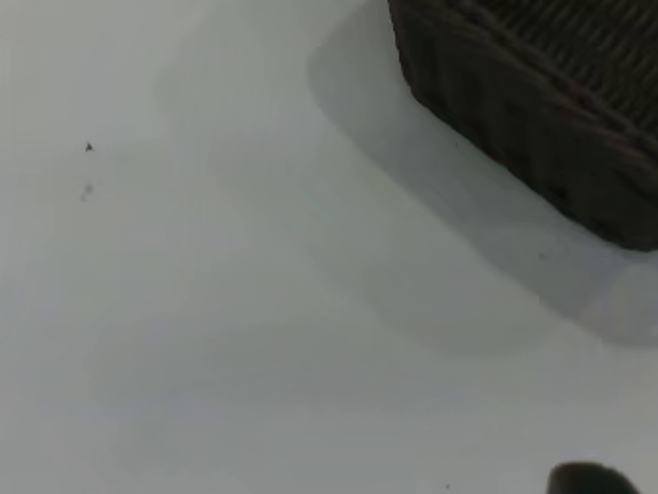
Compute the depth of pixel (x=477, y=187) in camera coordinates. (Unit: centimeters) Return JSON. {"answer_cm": 49.2}
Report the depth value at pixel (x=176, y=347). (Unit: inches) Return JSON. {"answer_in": 18.0}
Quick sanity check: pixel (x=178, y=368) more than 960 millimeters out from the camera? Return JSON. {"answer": false}
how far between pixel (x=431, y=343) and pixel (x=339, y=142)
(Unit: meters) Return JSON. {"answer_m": 0.098}
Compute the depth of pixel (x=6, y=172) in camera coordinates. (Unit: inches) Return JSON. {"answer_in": 19.4}
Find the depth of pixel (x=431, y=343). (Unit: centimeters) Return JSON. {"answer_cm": 45.9}
